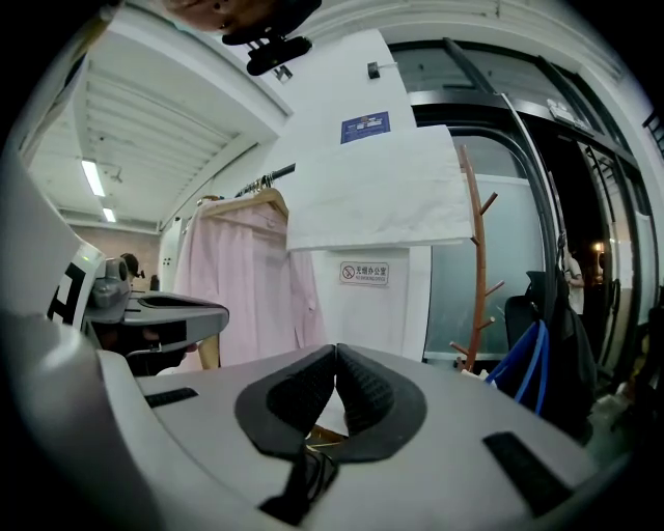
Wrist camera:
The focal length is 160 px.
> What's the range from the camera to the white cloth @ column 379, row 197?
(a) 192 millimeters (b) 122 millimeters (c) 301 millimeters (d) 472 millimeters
c
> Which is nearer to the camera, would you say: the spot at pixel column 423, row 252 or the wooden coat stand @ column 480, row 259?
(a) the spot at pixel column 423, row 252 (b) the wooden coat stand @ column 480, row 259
b
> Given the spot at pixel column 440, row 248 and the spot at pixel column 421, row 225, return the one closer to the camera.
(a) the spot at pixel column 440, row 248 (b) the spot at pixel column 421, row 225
b
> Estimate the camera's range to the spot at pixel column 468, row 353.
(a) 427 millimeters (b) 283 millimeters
a
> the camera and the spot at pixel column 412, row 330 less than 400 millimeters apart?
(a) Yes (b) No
b
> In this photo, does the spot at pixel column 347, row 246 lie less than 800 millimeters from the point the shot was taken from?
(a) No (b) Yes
b
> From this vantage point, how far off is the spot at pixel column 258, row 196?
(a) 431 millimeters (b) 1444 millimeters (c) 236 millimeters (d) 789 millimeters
a
